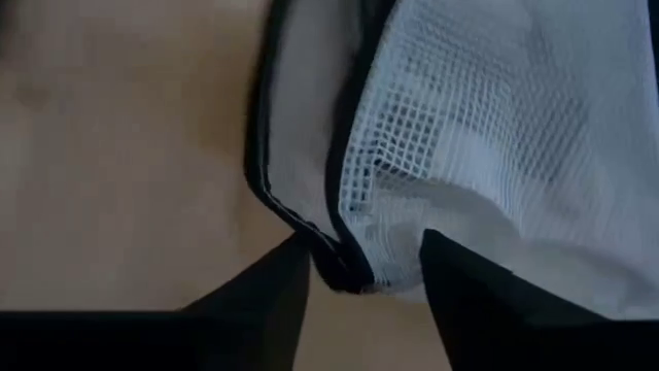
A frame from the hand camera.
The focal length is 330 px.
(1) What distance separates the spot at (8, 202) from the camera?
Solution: The image puts the spot at (8, 202) at a depth of 13.2 cm.
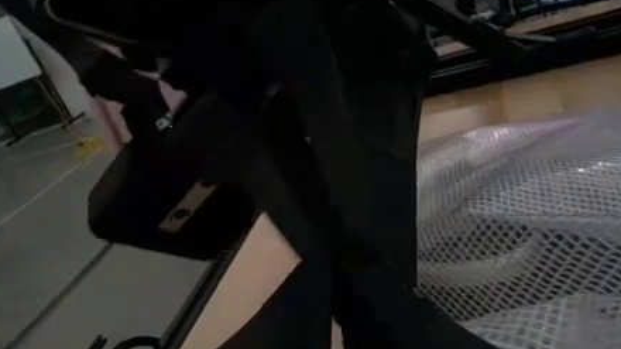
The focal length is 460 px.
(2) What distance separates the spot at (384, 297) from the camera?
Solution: The image puts the spot at (384, 297) at a depth of 7.7 cm.
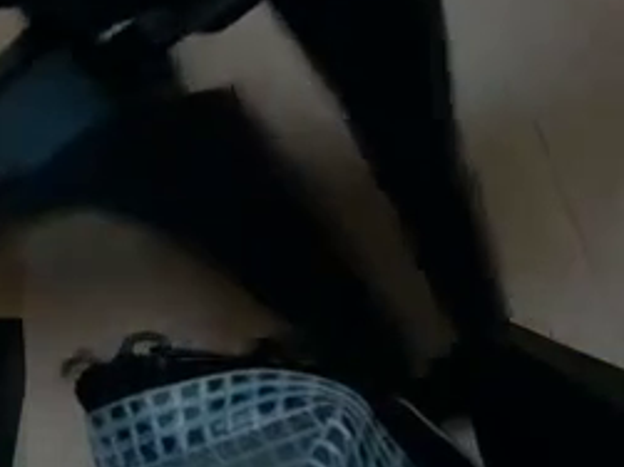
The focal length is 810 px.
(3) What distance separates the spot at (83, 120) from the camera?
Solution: The image puts the spot at (83, 120) at a depth of 12.1 cm.
